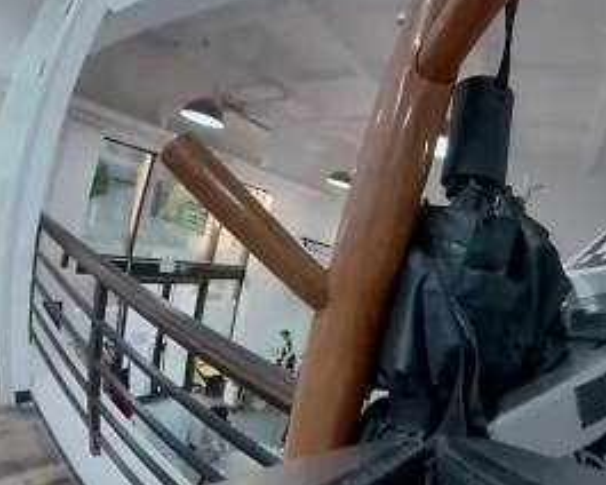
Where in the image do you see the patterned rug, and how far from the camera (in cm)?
Can't see any patterned rug.

